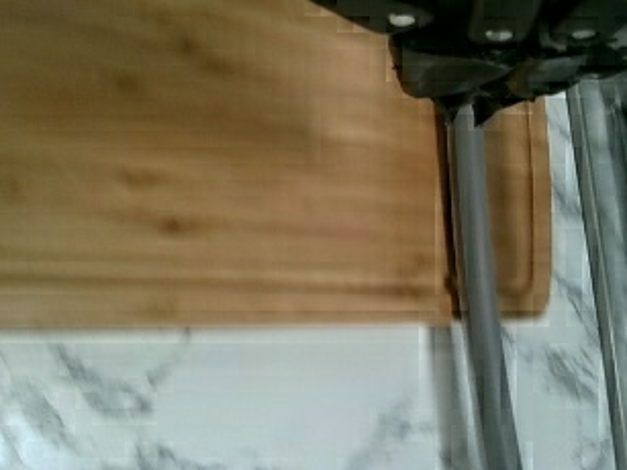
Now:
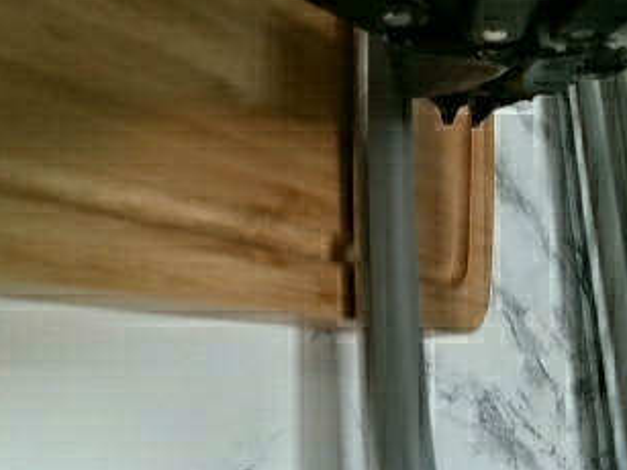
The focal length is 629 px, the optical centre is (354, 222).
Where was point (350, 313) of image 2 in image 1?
[458, 316]
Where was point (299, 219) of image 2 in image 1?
[425, 271]
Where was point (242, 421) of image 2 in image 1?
[403, 381]
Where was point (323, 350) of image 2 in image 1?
[444, 338]
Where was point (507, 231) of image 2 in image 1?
[569, 238]
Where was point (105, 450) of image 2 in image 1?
[342, 397]
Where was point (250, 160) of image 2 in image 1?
[396, 244]
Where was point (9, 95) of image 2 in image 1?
[293, 243]
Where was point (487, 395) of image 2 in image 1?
[556, 356]
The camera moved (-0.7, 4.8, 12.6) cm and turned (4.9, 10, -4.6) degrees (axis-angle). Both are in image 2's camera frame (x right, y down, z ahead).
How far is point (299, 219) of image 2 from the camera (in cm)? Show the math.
In image 1: (425, 271)
Lens distortion: small
Corrected for the turn = (425, 271) rotated by (-4.9, -10, 4.6) degrees = (309, 327)
Parallax in y = 327 - 219 = 108 px
Pixels from centre = 327 - 222 = 105 px
Depth = (focal length × move down - pixels from centre × move ahead) / parallax = (629 × 4.8 - 105 × 12.6) / 108 = (3019.2 - 1323) / 108 = 1696.2 / 108 = 15.7 cm
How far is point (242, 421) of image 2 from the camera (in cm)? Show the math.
In image 1: (403, 381)
Lens distortion: small
Corrected for the turn = (403, 381) rotated by (-4.9, -10, 4.6) degrees = (277, 439)
Parallax in x = 277 - 242 = 35 px
Pixels from centre = 277 - 354 = -77 px
Depth = (focal length × move right - pixels from centre × move ahead) / parallax = (629 × (-0.7) - (-77) × 12.6) / 35 = (-440.3 - (-970.2)) / 35 = 529.9 / 35 = 15.1 cm
